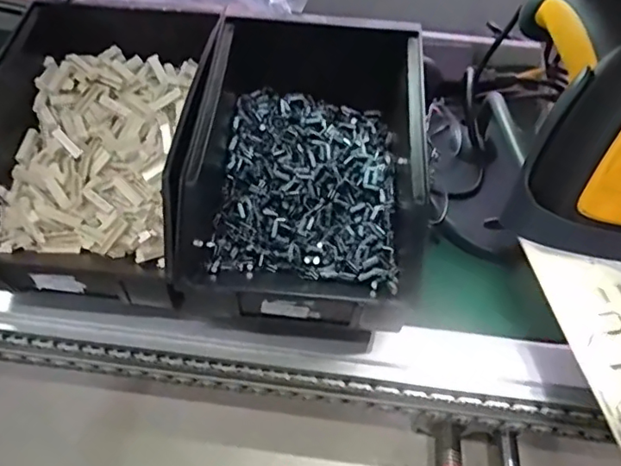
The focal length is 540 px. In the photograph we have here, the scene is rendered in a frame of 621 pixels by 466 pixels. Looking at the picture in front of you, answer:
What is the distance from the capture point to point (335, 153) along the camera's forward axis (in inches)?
17.43

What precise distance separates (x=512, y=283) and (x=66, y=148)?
36.7 cm

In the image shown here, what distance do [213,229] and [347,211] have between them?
10.3cm

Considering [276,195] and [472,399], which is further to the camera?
[276,195]

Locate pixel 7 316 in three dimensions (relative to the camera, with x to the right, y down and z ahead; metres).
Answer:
(-0.222, 0.061, 0.394)

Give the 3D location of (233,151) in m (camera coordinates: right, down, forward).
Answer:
(-0.062, -0.065, 0.431)

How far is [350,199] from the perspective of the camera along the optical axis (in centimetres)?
42.1

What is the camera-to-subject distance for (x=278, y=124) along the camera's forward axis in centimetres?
45.1

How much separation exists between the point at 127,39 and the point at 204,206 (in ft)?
0.561

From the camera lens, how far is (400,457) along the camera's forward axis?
45.0 cm

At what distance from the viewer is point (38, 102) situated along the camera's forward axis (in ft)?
1.393

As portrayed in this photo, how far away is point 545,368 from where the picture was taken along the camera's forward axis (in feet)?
1.240

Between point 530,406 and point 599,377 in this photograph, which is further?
point 530,406

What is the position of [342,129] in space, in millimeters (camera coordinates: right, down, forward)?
(28, -89, 465)

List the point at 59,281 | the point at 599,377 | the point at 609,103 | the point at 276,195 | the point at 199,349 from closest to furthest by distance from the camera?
1. the point at 609,103
2. the point at 599,377
3. the point at 59,281
4. the point at 199,349
5. the point at 276,195

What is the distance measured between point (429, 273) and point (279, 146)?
16.1cm

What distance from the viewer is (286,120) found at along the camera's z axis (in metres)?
0.454

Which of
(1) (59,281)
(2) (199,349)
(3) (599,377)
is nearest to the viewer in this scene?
(3) (599,377)

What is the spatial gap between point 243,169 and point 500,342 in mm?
233

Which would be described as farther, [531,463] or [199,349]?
[531,463]

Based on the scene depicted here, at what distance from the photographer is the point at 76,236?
0.394 metres

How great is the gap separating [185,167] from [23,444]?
268 millimetres

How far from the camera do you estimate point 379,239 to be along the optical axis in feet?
1.291
